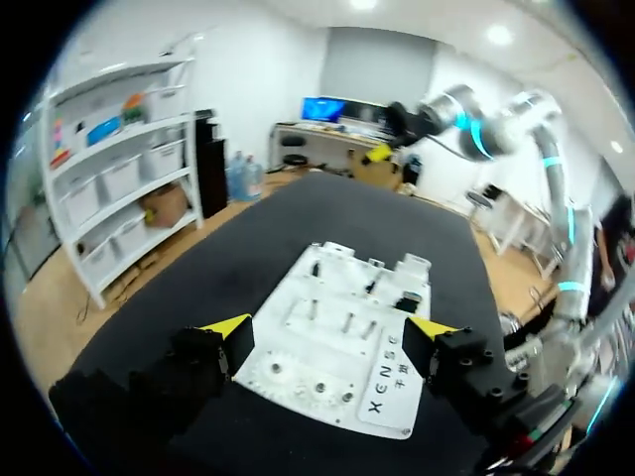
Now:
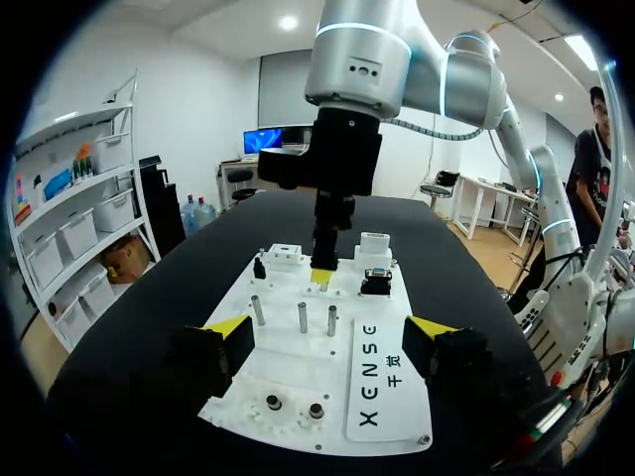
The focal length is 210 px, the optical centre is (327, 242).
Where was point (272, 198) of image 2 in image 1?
[328, 186]
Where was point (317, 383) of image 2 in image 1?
[347, 374]
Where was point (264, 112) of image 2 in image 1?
[326, 82]
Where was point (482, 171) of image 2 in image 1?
[528, 195]
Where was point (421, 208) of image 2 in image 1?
[460, 227]
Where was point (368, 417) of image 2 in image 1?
[375, 406]
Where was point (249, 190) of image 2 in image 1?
[300, 157]
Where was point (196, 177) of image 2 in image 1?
[248, 134]
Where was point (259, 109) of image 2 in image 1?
[322, 78]
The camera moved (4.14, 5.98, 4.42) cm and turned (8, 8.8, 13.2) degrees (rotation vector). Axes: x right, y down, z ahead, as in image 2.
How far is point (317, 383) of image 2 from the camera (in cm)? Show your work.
Match in image 1: (347, 374)
Lens distortion: too large to triangulate
Depth ≈ 15.8 cm
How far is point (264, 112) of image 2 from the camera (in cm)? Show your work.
Match in image 1: (326, 82)
Lens distortion: too large to triangulate
Depth ≈ 286.1 cm
